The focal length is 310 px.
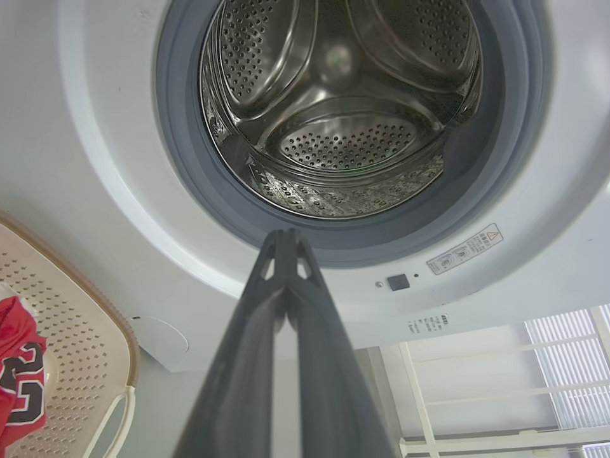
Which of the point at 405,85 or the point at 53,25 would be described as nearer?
the point at 53,25

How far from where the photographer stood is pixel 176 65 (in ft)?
0.89

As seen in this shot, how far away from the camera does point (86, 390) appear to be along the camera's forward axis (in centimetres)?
39.7

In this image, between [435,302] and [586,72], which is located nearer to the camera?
[586,72]

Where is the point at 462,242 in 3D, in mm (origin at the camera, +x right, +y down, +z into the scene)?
(171, 15, 349)

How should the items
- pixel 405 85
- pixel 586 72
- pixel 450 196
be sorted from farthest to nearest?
1. pixel 405 85
2. pixel 450 196
3. pixel 586 72

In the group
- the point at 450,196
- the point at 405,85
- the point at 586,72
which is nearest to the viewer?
the point at 586,72

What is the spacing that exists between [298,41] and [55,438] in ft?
2.30

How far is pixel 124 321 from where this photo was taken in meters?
0.40

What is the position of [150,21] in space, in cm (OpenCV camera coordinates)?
(-13.2, -17.6, 25.3)

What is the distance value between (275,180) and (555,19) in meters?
0.54

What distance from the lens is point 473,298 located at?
1.212ft

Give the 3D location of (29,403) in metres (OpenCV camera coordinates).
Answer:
(-0.289, 0.184, 0.309)

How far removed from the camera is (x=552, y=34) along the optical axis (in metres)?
0.23

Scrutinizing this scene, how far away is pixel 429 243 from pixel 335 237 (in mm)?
109

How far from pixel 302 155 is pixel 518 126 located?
501 millimetres

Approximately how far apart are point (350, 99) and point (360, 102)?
2.2cm

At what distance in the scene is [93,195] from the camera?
13.58 inches

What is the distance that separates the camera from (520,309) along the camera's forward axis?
372 mm

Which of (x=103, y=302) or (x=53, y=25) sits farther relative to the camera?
(x=103, y=302)

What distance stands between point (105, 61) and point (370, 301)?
39.5 centimetres

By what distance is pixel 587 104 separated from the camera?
0.25 meters

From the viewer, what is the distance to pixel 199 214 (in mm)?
371
